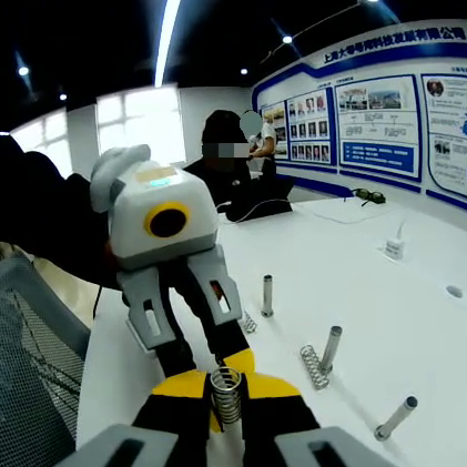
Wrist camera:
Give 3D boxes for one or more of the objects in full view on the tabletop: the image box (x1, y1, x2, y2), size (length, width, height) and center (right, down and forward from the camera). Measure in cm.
- metal pin: [319, 326, 343, 375], [1.2, 0.7, 5.7], [9.4, 11.2, 18.8] cm

